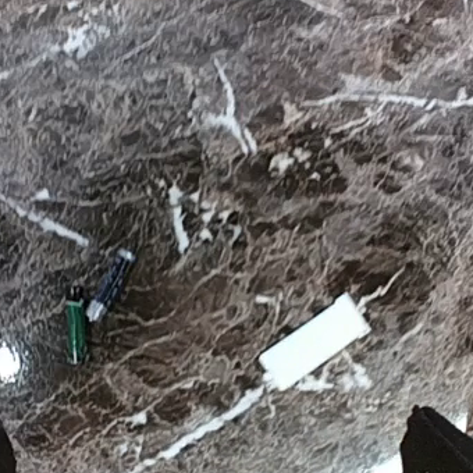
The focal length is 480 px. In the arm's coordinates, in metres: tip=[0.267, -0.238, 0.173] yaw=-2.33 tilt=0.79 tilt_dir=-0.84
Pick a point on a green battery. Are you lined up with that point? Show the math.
Green battery: pixel (75, 316)
Where the gripper would land if it went straight down: (185, 399)
Gap right in the image ≈ -0.059 m
Gap up in the image ≈ 0.043 m
Image right, in the arm's axes = (cos(yaw), sin(yaw)) = (cos(-2.33), sin(-2.33)) = (-0.688, -0.725)
Image up, in the arm's axes = (-sin(yaw), cos(yaw)) = (0.725, -0.688)
Move = gap right × image right + gap up × image up = -0.059 × (-0.688, -0.725) + 0.043 × (0.725, -0.688) = (0.072, 0.013) m
New position = tip + move = (0.267, -0.238) + (0.072, 0.013) = (0.339, -0.225) m
Length of the move = √(0.072² + 0.013²) = 0.073 m
Lined up (within 0.02 m)? 0.073 ≥ 0.02, so no
